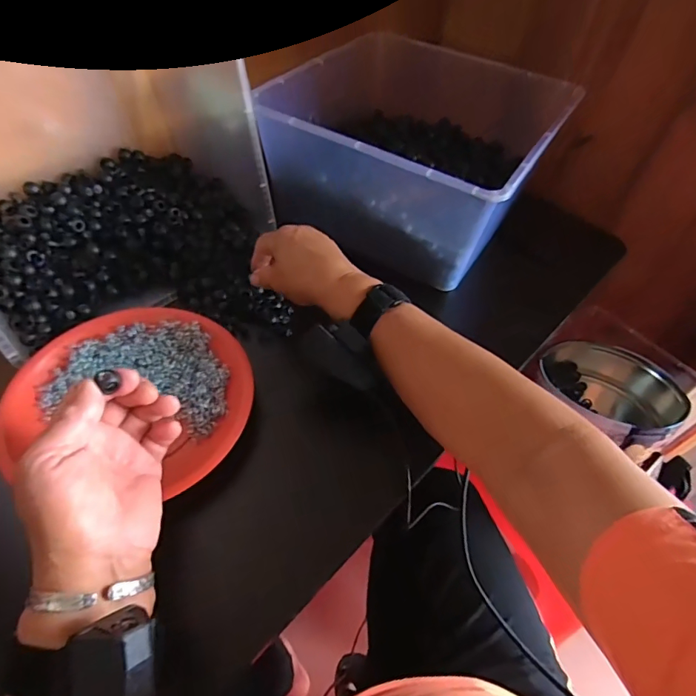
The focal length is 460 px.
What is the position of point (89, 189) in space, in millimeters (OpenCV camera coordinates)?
(-273, -167, 484)

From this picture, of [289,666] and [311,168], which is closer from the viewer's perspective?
[311,168]

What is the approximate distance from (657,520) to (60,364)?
1.482 feet

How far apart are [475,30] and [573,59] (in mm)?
290

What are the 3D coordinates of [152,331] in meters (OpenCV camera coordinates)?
(-0.186, -0.016, 0.437)

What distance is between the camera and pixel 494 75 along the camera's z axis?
24.20 inches

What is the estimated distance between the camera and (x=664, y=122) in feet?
1.835

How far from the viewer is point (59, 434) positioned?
25.7 cm

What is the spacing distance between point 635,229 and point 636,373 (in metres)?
0.216

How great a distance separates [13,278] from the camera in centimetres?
44.1

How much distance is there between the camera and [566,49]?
1.875 ft

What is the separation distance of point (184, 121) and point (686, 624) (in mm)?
607

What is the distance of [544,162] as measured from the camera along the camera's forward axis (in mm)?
655

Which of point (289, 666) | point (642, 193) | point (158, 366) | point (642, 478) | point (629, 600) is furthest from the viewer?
point (289, 666)

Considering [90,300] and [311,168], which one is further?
[311,168]

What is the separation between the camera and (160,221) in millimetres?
505

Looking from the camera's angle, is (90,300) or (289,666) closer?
(90,300)

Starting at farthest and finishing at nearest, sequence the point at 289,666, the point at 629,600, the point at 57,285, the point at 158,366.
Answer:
the point at 289,666
the point at 57,285
the point at 158,366
the point at 629,600

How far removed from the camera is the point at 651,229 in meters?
0.660

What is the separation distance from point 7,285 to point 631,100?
2.355 ft

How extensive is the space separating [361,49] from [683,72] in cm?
37.5

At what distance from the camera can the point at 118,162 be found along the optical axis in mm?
505

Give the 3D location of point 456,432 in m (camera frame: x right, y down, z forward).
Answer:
(0.079, 0.061, 0.332)
